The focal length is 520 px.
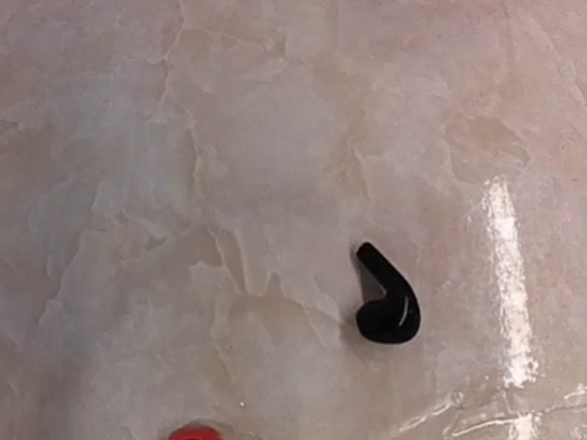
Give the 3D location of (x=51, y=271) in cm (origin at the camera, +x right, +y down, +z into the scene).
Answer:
(-8.2, 1.7, 16.1)

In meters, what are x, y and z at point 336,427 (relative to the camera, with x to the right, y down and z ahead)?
(0.013, 0.060, 0.142)

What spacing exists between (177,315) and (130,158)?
5.8 cm

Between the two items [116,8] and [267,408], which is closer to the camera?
[267,408]

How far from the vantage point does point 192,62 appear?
186mm

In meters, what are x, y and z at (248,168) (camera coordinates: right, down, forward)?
(-0.015, -0.017, 0.170)

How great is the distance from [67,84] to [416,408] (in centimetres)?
17.3

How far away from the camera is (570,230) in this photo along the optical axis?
159 millimetres

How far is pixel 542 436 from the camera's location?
0.137m

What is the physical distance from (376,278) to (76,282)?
9.7 centimetres

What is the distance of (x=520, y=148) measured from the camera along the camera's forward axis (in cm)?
16.9

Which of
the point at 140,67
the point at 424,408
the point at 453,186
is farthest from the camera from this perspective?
the point at 140,67

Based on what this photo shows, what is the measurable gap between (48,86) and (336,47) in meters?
0.114

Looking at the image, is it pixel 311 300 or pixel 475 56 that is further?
pixel 475 56

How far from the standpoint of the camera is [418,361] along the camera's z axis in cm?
14.7

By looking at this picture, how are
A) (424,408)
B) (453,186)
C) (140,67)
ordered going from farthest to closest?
(140,67)
(453,186)
(424,408)

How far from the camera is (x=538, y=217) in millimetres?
161

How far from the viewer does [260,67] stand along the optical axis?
0.184 m

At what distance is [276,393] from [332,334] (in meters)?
0.024

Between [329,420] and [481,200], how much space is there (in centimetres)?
8.5

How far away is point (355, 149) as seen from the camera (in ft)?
0.561

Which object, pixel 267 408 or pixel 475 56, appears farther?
pixel 475 56

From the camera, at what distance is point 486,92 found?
0.582 feet
